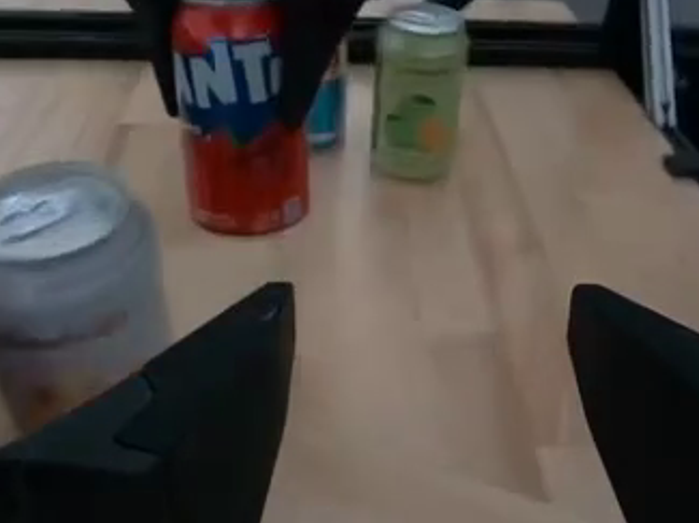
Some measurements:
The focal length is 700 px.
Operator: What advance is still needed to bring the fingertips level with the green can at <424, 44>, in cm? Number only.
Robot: 38.5
